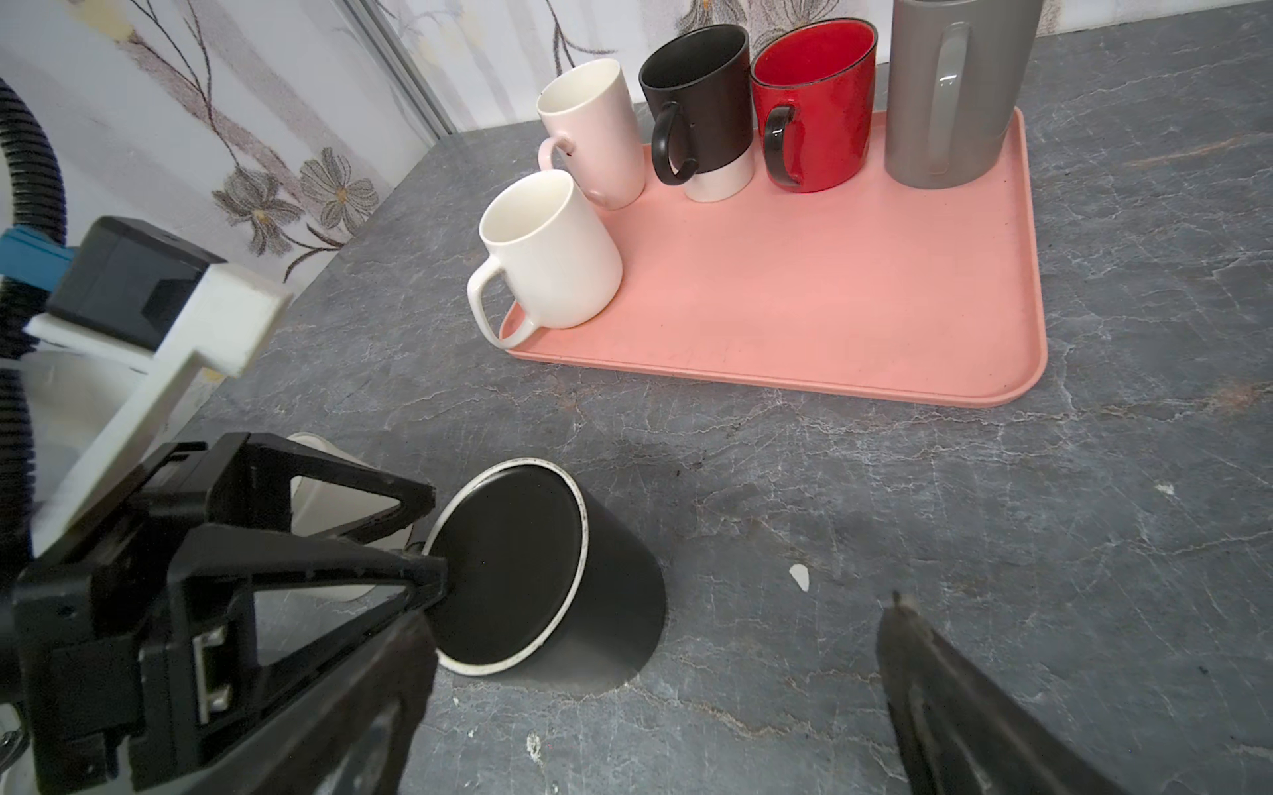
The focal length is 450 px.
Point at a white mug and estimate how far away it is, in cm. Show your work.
Pixel: (554, 255)
Edges: (467, 292), (603, 225)
Apparent span = sqrt((603 - 467)^2 + (292 - 225)^2) = 152 px
Physical span ≈ 11.4 cm
Depth = focal length * physical span / apparent span = 450 * 11.4 / 152 = 33.8 cm
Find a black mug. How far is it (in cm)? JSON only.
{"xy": [700, 142], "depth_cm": 36.1}
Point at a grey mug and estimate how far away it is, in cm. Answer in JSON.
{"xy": [961, 42], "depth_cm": 25.0}
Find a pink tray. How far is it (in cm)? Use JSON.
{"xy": [864, 288], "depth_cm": 30.6}
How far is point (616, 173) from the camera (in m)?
0.418
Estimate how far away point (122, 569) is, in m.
0.134
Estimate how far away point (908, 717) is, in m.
0.085
